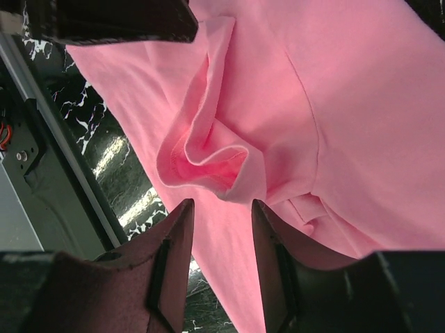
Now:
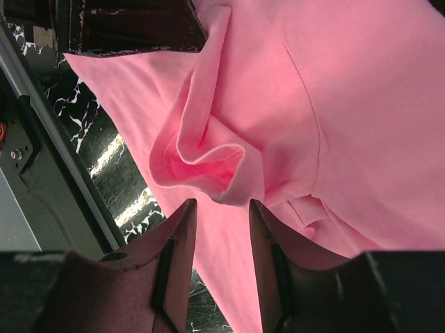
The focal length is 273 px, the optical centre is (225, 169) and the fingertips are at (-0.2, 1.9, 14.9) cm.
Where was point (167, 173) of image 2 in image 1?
[174, 174]
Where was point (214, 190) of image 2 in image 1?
[219, 189]
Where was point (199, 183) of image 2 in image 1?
[204, 182]
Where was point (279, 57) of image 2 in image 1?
[281, 64]
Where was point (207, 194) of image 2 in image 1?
[212, 193]
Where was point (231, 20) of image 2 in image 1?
[236, 29]
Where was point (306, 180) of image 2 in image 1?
[306, 179]
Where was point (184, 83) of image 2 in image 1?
[189, 88]
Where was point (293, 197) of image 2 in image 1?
[294, 195]
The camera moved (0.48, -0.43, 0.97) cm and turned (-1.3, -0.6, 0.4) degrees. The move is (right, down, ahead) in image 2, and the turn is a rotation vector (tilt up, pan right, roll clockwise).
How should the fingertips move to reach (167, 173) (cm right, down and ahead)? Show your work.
In image 1: (174, 174)
Lens distortion: small
Corrected for the turn = (174, 174) rotated by (1.3, 0.6, -0.4) degrees = (177, 168)
Shift in x = 177 - 167 = 10 px
Pixels from centre = 177 - 225 = -48 px
Depth = (focal length · move right - pixels from centre · move ahead) / shift = (273 · 0.48 - (-48) · 0.97) / 10 = (131.04 - (-46.56)) / 10 = 177.6 / 10 = 17.8 cm
Right of the camera = (x - centre x) · depth / focal length = (167 - 225) · 17.8 / 273 = -3.8 cm
Down from the camera = (y - centre y) · depth / focal length = (173 - 169) · 17.8 / 273 = 0.3 cm
From the fingertips = (right, down, depth) - fingertips = (-3.8, 0.3, 17.8) - (-0.2, 1.9, 14.9) = (-3.6, -1.6, 2.9) cm
If I closed now, would that point be between the fingertips? no
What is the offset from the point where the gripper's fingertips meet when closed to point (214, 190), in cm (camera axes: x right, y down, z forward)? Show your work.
In image 1: (219, 189)
Lens distortion: small
Corrected for the turn = (219, 189) rotated by (1.3, 0.6, -0.4) degrees = (222, 183)
Shift in x = 222 - 214 = 8 px, too small to triangulate
Depth by eye ≈ 14.7 cm
Right of the camera = (x - centre x) · depth / focal length = (214 - 225) · 14.7 / 273 = -0.6 cm
Down from the camera = (y - centre y) · depth / focal length = (190 - 169) · 14.7 / 273 = 1.1 cm
From the fingertips = (right, down, depth) - fingertips = (-0.6, 1.1, 14.7) - (-0.2, 1.9, 14.9) = (-0.4, -0.8, -0.2) cm
If I closed now, would that point be between the fingertips? yes
